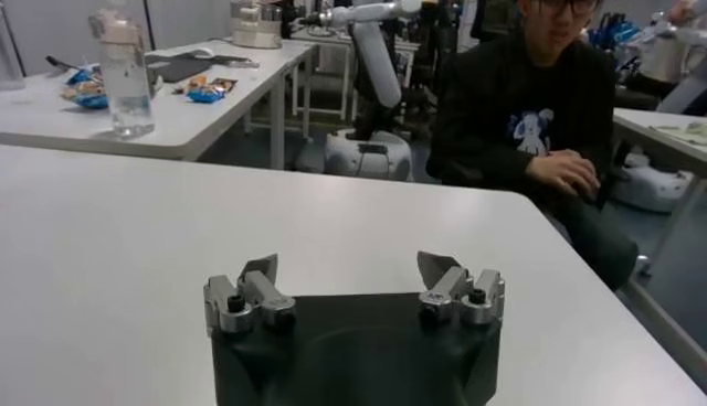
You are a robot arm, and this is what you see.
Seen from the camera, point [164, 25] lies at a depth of 2.9 meters.
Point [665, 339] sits 1.5 meters from the camera.
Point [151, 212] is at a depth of 0.4 meters.
